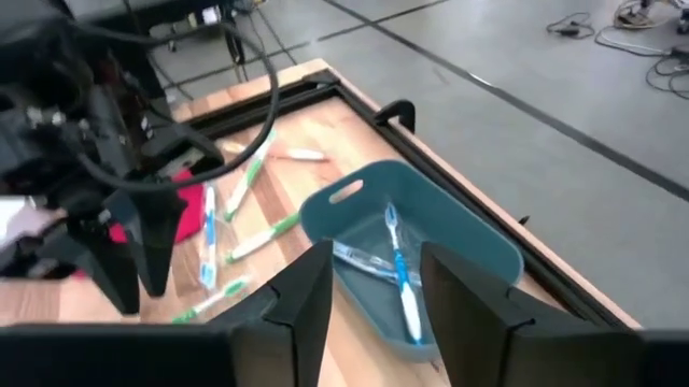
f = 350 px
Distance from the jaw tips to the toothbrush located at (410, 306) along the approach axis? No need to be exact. approximately 19 centimeters
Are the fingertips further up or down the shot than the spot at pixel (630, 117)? down
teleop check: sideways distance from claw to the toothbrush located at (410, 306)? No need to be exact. right 5 centimeters
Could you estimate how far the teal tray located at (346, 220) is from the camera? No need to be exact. approximately 44 centimeters
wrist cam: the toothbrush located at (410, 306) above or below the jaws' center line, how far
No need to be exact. down 17 centimeters
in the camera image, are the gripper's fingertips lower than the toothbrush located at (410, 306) no
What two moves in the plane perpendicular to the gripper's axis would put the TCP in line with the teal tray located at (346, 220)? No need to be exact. left 1 centimeter / down 13 centimeters
